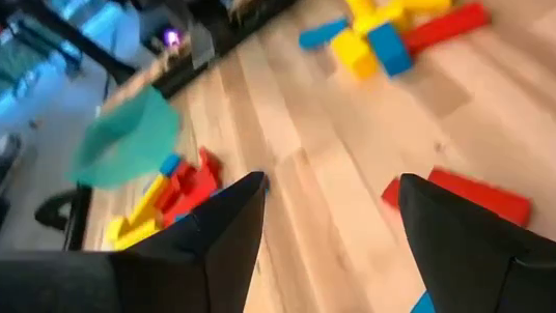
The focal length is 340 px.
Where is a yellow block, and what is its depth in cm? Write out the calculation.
Pixel: (350, 48)
Edges: (344, 65), (367, 42)
Size in pixels = √((367 - 344)² + (65 - 42)²) = 33 px
Real size ≈ 3.8 cm
Distance = focal length · real size / size in pixels = 340 · 3.8 / 33 = 39.2 cm
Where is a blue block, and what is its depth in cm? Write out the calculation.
Pixel: (387, 44)
Edges: (377, 27), (401, 72)
Size in pixels = √((401 - 377)² + (72 - 27)²) = 51 px
Real size ≈ 6.2 cm
Distance = focal length · real size / size in pixels = 340 · 6.2 / 51 = 41.3 cm
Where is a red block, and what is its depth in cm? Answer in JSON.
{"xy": [468, 18], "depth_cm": 35.8}
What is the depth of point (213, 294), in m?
0.061
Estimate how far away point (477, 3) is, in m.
0.358
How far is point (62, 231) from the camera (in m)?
0.605
